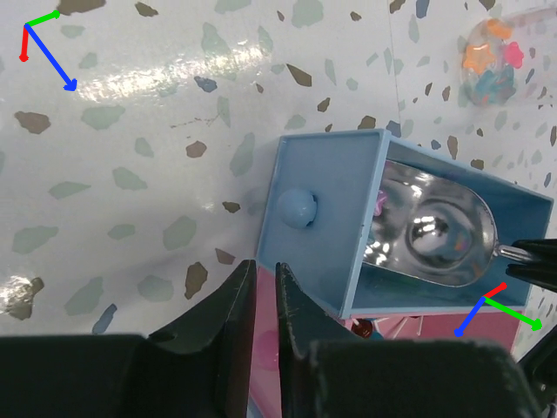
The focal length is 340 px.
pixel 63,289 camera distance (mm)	151
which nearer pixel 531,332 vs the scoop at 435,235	scoop at 435,235
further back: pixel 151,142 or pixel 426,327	pixel 426,327
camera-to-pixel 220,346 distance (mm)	69
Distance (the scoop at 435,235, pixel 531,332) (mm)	341
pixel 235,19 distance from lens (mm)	163
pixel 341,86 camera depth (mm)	202
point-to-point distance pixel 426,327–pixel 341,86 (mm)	205
